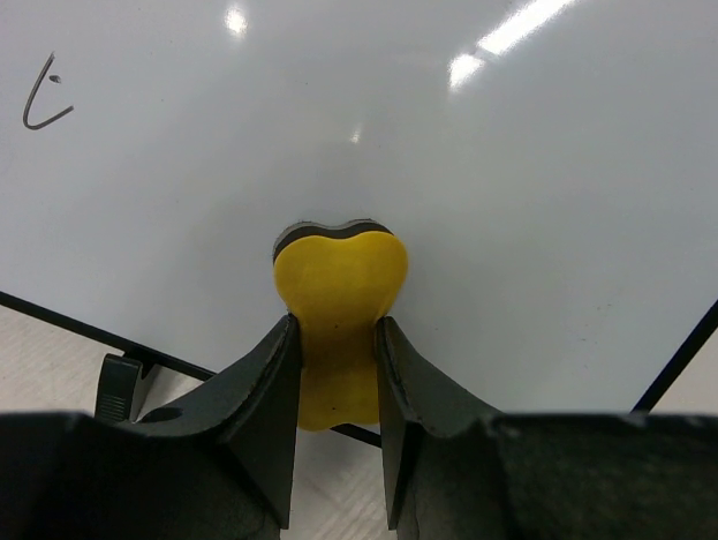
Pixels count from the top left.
Work out which of point 408,359 and point 538,37 is closer to the camera.
1: point 538,37 2: point 408,359
2
Say how far point 359,154 is from point 538,37.
1: 130 millimetres 2: 62 millimetres
2
For the sponge @ 339,280 and point 92,267, which is farther from the camera?
1: point 92,267 2: the sponge @ 339,280
1
Can you measure the sponge @ 339,280 to the board @ 511,166?
1: 279 millimetres 2: 136 millimetres 3: 32 millimetres 4: 66 millimetres
4
Point 176,24 and point 310,46: distance?
1: 83 millimetres 2: 174 millimetres 3: 19 millimetres 4: 39 millimetres
4
Depth of the board @ 511,166 from the viewer?
1: 62 millimetres 2: 40 millimetres 3: 144 millimetres 4: 94 millimetres
3
Need depth of point 176,24 from the camera.
1: 131 millimetres 2: 79 millimetres 3: 217 millimetres
1
What's the camera's distance to point 310,46?
1: 43 millimetres 2: 76 millimetres 3: 133 millimetres
3
